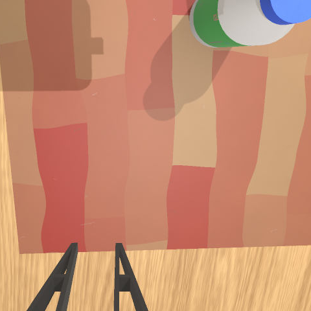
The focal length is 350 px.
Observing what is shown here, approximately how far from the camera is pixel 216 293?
40.8 centimetres

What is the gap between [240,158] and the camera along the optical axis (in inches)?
14.32

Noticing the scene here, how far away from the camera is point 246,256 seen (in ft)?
1.308

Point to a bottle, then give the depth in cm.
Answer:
(247,20), 21.7 cm

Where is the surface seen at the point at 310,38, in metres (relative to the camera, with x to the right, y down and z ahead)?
(0.142, -0.108, 0.339)

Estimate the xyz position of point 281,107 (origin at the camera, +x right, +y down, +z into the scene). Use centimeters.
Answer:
(12.1, -4.7, 35.4)

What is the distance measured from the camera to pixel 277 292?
1.371 feet

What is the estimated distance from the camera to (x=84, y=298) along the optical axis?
38.8cm

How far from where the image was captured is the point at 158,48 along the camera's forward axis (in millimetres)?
322

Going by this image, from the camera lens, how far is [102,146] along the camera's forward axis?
341 mm

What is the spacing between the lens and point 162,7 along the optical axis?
31.3 cm

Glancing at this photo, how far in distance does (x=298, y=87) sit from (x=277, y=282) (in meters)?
0.219
